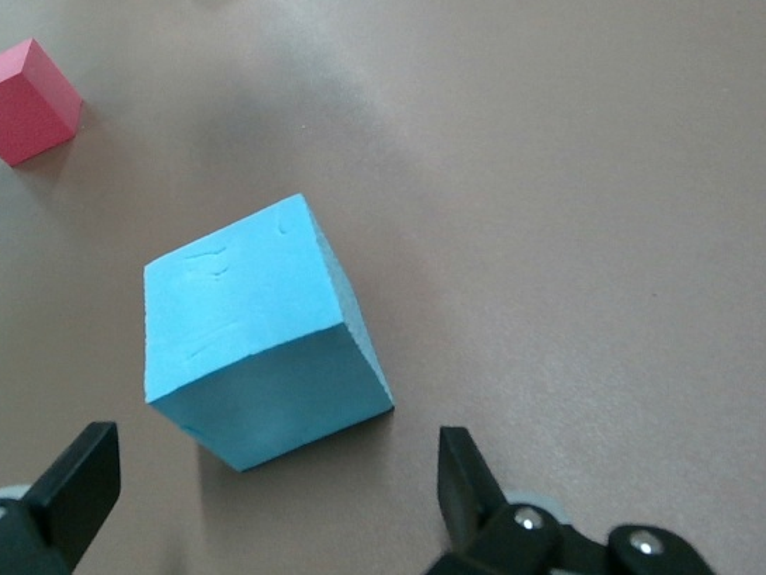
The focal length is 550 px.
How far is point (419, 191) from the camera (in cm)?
25.8
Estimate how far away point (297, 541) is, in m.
0.176
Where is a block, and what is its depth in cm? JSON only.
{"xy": [262, 329], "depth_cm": 16.0}
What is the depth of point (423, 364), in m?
0.201
